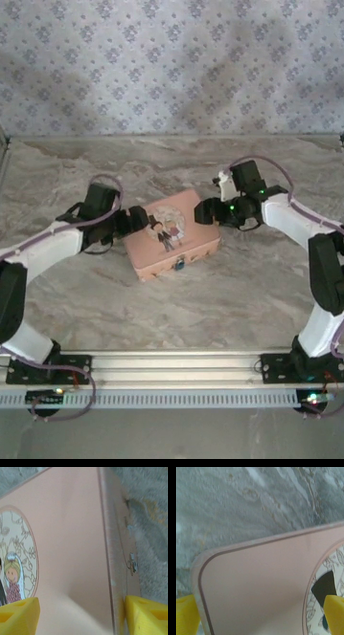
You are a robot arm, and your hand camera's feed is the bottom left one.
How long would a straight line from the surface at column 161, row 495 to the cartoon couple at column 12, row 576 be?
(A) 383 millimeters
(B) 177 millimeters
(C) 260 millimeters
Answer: B
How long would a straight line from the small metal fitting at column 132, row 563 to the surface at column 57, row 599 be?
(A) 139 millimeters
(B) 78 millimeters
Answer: B
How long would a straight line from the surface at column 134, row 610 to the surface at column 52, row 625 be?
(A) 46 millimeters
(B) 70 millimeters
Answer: B
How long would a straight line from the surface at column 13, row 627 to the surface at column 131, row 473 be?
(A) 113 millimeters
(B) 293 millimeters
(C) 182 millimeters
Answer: C
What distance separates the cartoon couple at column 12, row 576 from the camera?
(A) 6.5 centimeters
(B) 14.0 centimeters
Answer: B
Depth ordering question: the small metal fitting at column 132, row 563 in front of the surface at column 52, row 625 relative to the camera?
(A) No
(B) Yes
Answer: A
